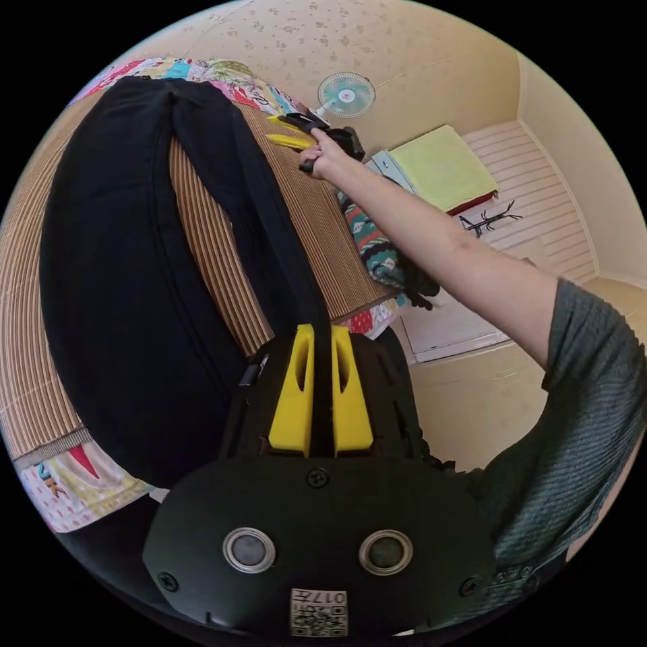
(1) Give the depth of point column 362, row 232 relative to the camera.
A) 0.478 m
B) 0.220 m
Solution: A
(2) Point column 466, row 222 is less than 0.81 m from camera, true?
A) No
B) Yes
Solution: A
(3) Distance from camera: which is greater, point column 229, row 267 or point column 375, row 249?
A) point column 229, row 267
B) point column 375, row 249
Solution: B
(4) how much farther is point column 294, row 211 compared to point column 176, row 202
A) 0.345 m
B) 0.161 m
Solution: B
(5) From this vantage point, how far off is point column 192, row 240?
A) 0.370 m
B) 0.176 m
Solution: B
